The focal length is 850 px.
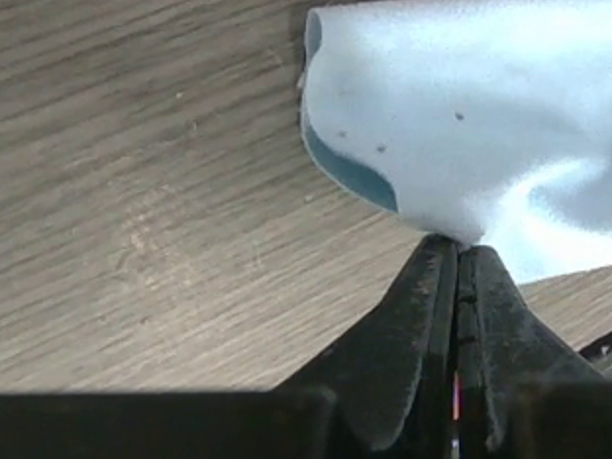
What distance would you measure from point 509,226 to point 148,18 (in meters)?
0.072

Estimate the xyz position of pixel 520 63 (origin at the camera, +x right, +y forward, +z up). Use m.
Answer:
(0.041, 0.155, 0.031)

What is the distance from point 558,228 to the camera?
0.516ft

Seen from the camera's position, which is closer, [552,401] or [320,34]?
[552,401]

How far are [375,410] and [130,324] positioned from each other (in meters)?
0.092

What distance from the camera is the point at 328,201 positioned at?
16.2cm

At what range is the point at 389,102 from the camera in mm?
148

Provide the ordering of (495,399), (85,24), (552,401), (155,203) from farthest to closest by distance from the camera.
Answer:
(155,203) > (85,24) > (495,399) > (552,401)

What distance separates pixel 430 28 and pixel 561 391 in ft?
0.380

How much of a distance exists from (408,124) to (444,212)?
1.7cm

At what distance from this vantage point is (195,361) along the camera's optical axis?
176mm

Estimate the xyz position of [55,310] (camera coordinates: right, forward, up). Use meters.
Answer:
(-0.040, 0.153, -0.013)

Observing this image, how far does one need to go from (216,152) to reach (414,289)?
0.046 metres

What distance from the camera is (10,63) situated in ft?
0.397

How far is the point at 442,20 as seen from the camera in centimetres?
14.2

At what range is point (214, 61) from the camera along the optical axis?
13.3 cm

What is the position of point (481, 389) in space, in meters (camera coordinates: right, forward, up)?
(0.017, 0.080, -0.015)

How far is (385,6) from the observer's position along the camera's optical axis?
137 mm

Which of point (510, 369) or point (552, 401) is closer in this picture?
point (552, 401)

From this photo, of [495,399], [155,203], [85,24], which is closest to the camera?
[495,399]

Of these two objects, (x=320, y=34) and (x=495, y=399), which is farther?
(x=320, y=34)

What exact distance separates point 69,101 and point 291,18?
0.113 feet

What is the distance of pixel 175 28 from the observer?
0.126 meters
